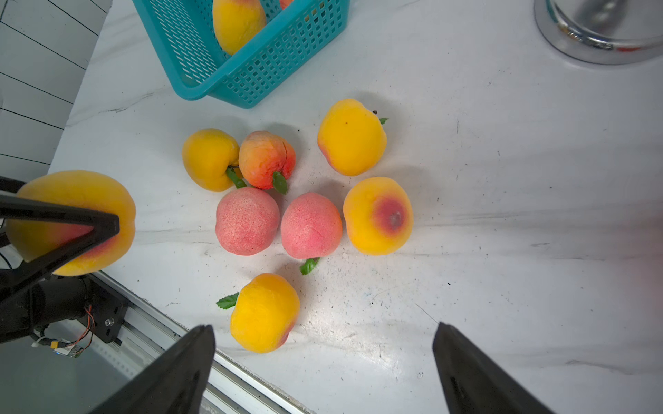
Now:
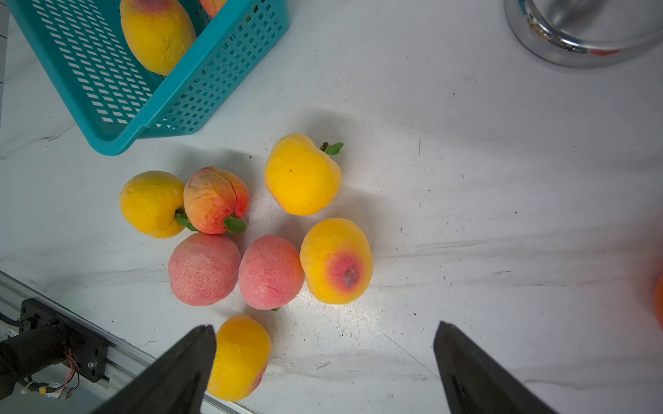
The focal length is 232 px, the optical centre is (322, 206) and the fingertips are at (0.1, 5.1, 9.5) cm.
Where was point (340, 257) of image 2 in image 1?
[386, 199]
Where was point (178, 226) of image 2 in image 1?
[227, 181]
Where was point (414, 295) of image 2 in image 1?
[449, 265]
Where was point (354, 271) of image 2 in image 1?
[400, 214]
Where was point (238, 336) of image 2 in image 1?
[272, 285]
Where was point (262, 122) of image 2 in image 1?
[313, 102]
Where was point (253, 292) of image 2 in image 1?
[298, 233]
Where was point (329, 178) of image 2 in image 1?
[378, 136]
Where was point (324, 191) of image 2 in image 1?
[372, 147]
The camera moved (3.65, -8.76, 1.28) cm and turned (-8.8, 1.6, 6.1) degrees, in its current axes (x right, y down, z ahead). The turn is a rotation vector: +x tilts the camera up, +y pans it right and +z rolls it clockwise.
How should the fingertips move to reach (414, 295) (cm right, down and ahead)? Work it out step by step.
Match in image 1: (449, 265)
Lens distortion: small
Without the rotation = (449, 265) rotated by (8.8, -1.6, -6.1) degrees = (442, 215)
Disparity in y = 215 - 295 = -80 px
Pixels from centre = 215 - 206 = 9 px
Depth = (focal length · move down - pixels from centre · move ahead) / disparity = (232 · (-8.76) - 9 · 1.28) / (-80) = (-2032.32 - 11.52) / (-80) = -2043.84 / (-80) = 25.5 cm
Right of the camera ≈ 10.1 cm
Down from the camera ≈ 9.1 cm
Offset = (right, down, depth) - fingertips = (10.1, 9.1, 25.5) - (0.1, 5.1, 9.5) = (10.0, 4.0, 16.0) cm
Between the fingers? no
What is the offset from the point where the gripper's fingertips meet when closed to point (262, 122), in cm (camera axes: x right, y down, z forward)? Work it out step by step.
Match in image 1: (313, 102)
Lens distortion: small
Without the rotation = (313, 102) rotated by (8.8, -1.6, -6.1) degrees = (291, 58)
Disparity in y = 58 - 122 = -64 px
Pixels from centre = 58 - 206 = -148 px
Depth = (focal length · move down - pixels from centre · move ahead) / disparity = (232 · (-8.76) - (-148) · 1.28) / (-64) = (-2032.32 - (-189.44)) / (-64) = -1842.88 / (-64) = 28.8 cm
Right of the camera ≈ -7.5 cm
Down from the camera ≈ -9.8 cm
Offset = (right, down, depth) - fingertips = (-7.5, -9.8, 28.8) - (0.1, 5.1, 9.5) = (-7.6, -14.9, 19.3) cm
Between the fingers? no
